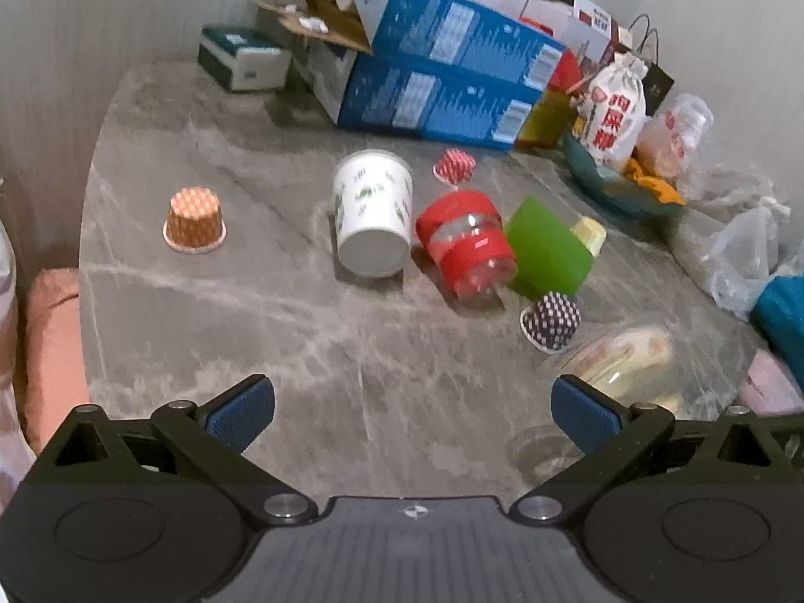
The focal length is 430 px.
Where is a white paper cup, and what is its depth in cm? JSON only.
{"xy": [371, 184], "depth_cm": 31.5}
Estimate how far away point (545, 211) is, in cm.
36.8
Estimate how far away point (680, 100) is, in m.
0.553
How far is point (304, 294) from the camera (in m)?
0.294
